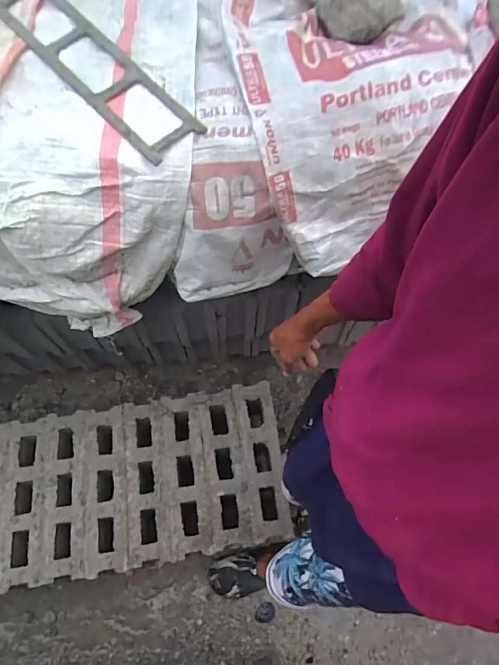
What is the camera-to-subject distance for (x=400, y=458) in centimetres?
32.8

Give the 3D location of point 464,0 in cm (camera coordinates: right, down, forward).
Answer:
(37.2, -56.5, 78.5)

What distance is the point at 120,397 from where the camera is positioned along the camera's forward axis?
4.633 feet

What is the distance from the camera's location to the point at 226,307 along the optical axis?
1.02 metres

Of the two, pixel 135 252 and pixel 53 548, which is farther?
pixel 53 548

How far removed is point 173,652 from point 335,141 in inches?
50.24

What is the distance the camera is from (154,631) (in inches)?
43.84

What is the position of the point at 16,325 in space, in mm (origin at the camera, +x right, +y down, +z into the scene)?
(-521, -9, 995)

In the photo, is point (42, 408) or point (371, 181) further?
point (42, 408)

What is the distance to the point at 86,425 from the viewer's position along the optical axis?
3.639ft

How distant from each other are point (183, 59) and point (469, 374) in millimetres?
593

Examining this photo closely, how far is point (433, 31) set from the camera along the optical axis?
68.6 cm

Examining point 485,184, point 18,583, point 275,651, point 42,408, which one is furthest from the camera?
point 42,408

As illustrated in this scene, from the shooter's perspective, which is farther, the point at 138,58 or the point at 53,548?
the point at 53,548

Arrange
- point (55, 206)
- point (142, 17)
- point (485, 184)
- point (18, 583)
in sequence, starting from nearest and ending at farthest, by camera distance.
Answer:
1. point (485, 184)
2. point (55, 206)
3. point (142, 17)
4. point (18, 583)

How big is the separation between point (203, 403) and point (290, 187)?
66.7 cm

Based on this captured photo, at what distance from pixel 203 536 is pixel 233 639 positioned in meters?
0.39

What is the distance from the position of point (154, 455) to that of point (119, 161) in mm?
724

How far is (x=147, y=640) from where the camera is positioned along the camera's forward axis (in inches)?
43.58

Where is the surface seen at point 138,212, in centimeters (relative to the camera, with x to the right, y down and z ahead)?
(-15.5, -16.4, 63.3)

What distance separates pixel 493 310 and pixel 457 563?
210 millimetres

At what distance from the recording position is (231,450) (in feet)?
3.54

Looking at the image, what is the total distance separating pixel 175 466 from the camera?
3.479ft
